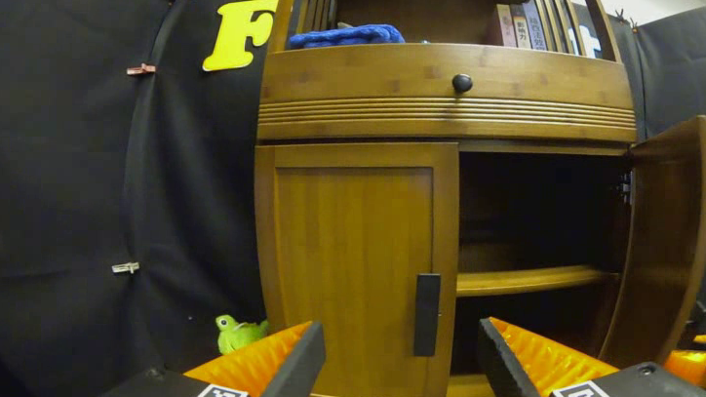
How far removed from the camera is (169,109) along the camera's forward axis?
86.5 centimetres

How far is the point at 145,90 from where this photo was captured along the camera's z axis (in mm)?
840

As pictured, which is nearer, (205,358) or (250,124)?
(250,124)

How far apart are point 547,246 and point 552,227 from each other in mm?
67

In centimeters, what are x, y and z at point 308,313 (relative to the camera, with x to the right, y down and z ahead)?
(-7.1, 19.5, 43.6)

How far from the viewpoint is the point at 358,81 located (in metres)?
0.393

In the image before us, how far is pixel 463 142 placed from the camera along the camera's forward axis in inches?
14.92

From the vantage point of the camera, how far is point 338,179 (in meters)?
0.411

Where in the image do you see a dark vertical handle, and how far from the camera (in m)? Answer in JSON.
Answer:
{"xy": [427, 314], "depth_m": 0.367}

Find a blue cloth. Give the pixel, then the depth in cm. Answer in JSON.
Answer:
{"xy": [346, 35], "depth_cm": 43.2}

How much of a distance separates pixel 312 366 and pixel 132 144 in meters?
1.034

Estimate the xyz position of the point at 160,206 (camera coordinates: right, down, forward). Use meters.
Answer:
(-0.638, 0.038, 0.888)

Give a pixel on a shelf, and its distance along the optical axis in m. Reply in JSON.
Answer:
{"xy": [527, 278], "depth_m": 0.393}

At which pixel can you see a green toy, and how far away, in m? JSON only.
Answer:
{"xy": [237, 332], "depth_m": 0.581}

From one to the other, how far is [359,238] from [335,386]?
31.8 cm

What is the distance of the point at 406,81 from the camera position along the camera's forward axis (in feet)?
1.247

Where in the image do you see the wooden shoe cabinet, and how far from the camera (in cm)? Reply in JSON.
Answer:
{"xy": [449, 107], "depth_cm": 37.1}

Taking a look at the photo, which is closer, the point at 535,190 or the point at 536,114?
the point at 536,114

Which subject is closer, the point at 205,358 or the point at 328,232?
the point at 328,232

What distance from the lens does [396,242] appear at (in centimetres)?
40.4

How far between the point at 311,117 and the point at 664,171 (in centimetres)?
46.8

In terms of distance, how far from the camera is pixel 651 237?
0.826 feet
